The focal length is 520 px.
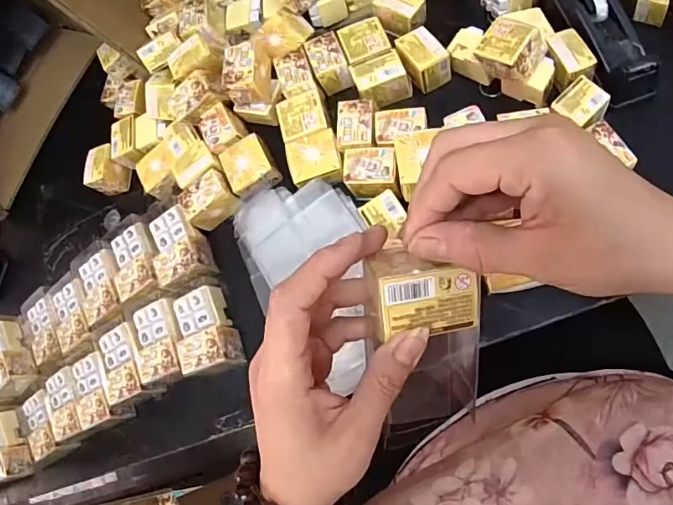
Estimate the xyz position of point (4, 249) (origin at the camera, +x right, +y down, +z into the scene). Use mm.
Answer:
(-522, -32, 692)

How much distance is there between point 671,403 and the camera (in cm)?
20.1

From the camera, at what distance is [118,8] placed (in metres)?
0.49

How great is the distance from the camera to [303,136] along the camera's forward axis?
1.650 ft

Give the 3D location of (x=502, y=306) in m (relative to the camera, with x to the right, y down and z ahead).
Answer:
(0.152, 0.047, 0.453)

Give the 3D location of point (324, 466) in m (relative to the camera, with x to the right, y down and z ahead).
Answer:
(-0.007, 0.100, 0.227)

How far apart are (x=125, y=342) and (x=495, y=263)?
1.404ft

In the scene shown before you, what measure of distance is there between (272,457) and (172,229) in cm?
33.4

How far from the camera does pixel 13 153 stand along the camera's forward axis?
714 mm

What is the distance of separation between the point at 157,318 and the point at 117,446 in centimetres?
19.7

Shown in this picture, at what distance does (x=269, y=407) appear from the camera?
8.91 inches

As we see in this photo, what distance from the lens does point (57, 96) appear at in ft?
2.29

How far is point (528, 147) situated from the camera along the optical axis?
7.24 inches

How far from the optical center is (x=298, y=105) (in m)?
0.51

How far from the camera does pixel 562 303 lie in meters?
0.43
